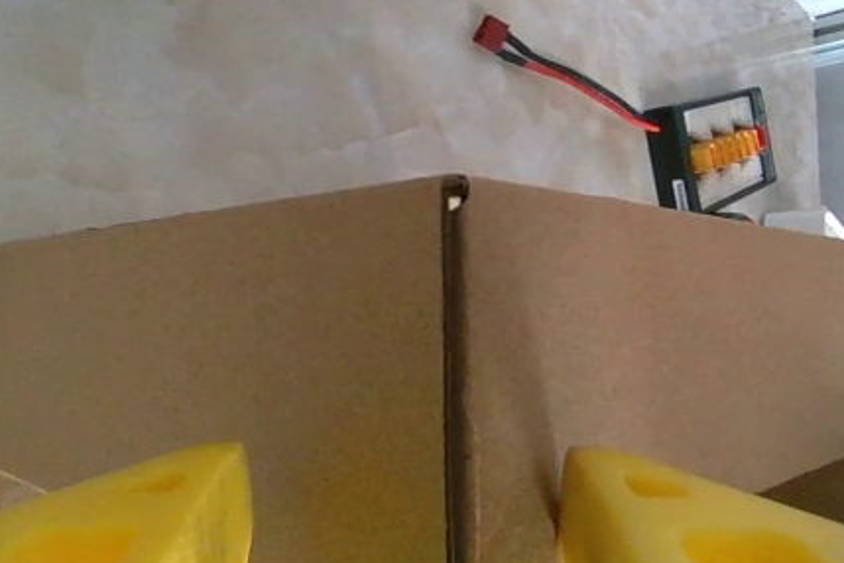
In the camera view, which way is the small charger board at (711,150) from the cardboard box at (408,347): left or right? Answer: right
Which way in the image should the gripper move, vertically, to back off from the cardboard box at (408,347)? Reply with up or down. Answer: down
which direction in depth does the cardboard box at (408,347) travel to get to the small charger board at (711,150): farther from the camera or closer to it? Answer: farther
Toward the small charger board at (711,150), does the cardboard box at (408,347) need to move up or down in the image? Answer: up
